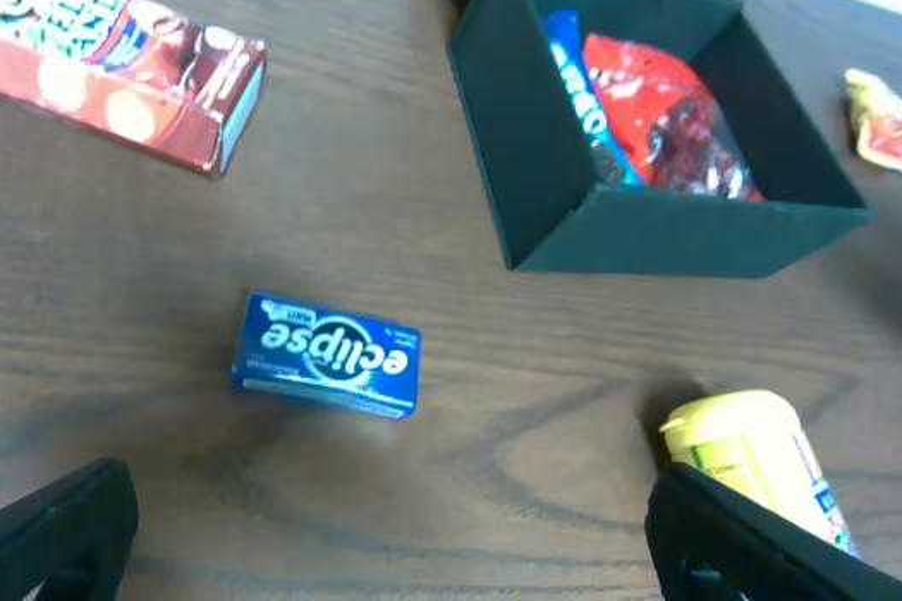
### To center the gripper on the blue mint box seen at 323,354, go left or right?
Options: left | right
left

### To get my fingers lined up with the blue wrapper seen at 560,23, which way and how far do I move sideways?
Options: right: 11.3 centimeters | left: 11.3 centimeters
right: 11.3 centimeters

### what depth is the blue wrapper seen at 560,23 at
Options: 36.4 centimeters | 18.2 centimeters
36.4 centimeters

